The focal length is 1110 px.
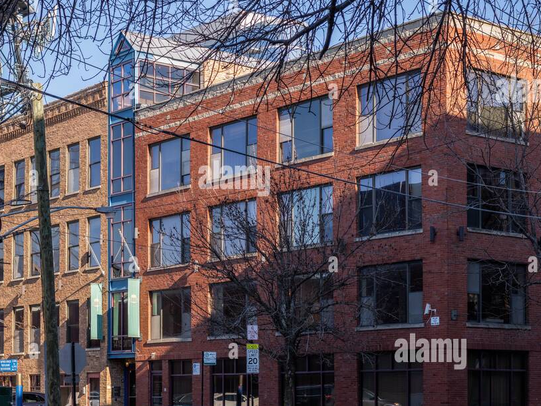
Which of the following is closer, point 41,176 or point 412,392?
point 41,176

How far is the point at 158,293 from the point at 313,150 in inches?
435

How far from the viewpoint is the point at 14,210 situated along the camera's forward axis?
2181 inches

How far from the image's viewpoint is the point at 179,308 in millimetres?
47528

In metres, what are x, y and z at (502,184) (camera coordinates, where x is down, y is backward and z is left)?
(-0.60, -36.96, -7.65)

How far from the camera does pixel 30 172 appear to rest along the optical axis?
179 feet

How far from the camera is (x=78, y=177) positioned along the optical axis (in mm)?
53267

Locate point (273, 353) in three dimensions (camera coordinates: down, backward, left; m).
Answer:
(5.10, -37.68, -0.09)

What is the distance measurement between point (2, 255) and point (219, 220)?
21704mm

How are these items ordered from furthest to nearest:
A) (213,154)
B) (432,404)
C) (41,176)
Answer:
1. (213,154)
2. (432,404)
3. (41,176)

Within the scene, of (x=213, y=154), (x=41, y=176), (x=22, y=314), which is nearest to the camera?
(x=41, y=176)

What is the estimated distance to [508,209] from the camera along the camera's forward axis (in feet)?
122

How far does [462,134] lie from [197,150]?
44.6 ft

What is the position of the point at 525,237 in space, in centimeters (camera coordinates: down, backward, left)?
(120, -3849, -874)

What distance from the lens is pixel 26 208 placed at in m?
54.5

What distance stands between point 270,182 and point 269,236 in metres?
2.54

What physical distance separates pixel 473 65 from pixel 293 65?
164 centimetres

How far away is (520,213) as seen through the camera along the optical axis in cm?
3760

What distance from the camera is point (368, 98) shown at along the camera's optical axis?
904cm

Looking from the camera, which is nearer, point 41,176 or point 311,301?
point 41,176

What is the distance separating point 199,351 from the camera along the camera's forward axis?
4596cm

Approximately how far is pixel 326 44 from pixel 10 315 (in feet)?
168

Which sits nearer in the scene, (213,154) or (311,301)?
(311,301)
